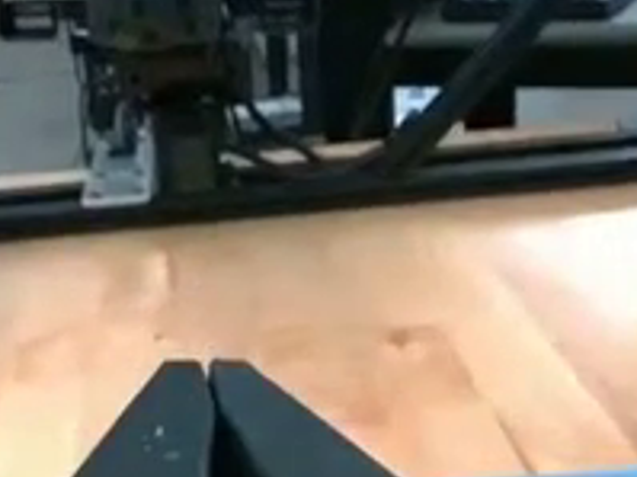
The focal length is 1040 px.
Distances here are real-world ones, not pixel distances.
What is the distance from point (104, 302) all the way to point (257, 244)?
126mm

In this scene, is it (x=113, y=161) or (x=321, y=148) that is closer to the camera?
(x=113, y=161)

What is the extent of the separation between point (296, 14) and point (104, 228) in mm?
251

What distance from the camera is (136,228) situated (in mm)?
760

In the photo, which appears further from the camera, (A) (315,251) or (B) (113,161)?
(B) (113,161)

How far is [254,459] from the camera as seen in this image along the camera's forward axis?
85mm

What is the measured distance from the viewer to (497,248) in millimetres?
689

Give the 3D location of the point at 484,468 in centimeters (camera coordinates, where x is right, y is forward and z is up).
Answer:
(6.6, 44.8, -9.5)

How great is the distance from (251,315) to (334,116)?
0.553m

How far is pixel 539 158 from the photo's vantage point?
0.808 metres

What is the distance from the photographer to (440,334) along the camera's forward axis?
1.865 ft

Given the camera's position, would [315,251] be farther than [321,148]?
No

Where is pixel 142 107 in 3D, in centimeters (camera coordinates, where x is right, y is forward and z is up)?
(-13.0, 75.0, 9.6)

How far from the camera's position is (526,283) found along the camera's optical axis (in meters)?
0.630

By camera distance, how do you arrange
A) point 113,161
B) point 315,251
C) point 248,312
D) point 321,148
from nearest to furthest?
point 248,312 → point 315,251 → point 113,161 → point 321,148

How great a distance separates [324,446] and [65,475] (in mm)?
393

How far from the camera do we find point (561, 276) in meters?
0.638

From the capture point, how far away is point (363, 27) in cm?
108.1

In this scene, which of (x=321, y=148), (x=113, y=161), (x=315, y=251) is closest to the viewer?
(x=315, y=251)

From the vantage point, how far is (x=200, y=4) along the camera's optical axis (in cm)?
55.7

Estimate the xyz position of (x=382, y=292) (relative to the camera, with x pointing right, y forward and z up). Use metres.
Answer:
(0.034, 0.628, -0.032)

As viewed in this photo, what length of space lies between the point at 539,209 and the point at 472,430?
307 mm

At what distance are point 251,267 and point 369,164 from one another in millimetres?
153
